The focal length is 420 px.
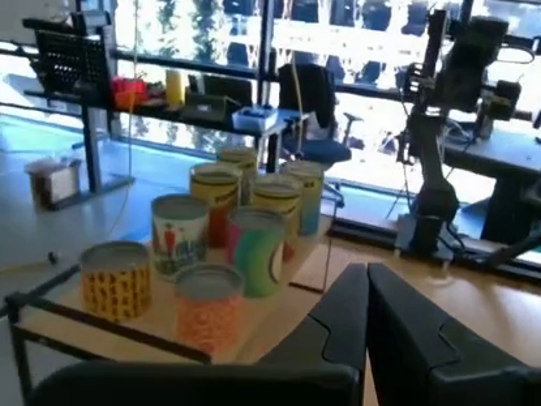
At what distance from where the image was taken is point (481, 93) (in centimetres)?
65.0

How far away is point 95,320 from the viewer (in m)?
0.413

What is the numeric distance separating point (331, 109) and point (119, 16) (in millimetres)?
1852

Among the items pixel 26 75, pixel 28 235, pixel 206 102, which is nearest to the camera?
pixel 206 102

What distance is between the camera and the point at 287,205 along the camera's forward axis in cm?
52.2

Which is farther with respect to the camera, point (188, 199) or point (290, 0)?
point (290, 0)

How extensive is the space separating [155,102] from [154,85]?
0.178m

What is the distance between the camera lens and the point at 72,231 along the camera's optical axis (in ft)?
9.207

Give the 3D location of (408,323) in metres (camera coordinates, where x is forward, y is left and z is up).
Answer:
(0.069, -0.024, -0.020)

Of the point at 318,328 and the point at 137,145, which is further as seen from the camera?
the point at 137,145

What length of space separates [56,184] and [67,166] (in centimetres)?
14.9

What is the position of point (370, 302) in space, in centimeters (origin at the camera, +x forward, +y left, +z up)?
(8.2, -2.0, -2.0)

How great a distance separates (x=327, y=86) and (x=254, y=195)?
8.748ft

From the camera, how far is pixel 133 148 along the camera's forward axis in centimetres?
407.0

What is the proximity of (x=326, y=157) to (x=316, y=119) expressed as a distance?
29.4cm

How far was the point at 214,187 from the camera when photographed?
0.542m

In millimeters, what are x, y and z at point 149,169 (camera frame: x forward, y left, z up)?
(3782, 1022, 289)

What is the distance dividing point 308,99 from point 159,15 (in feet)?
4.558

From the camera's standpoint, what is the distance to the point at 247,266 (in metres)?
0.461

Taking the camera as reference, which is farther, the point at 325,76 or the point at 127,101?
the point at 325,76

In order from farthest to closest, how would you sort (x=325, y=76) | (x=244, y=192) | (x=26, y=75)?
(x=26, y=75), (x=325, y=76), (x=244, y=192)

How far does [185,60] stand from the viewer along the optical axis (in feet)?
11.359

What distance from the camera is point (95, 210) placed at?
3106mm
